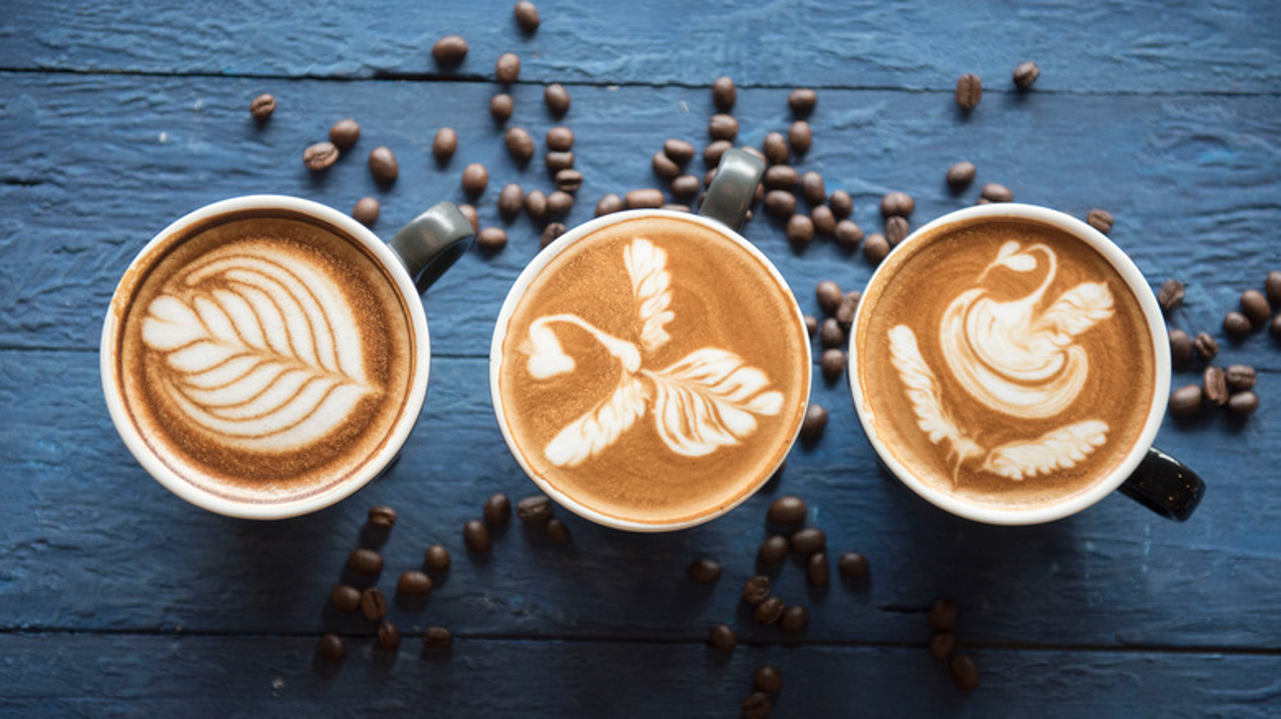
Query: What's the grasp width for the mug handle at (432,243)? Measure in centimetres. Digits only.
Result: 2.4
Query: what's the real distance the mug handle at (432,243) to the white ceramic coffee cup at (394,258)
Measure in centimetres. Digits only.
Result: 1.2
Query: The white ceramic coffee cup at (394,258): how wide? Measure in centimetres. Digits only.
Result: 9.4
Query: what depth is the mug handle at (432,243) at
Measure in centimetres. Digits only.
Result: 38.6
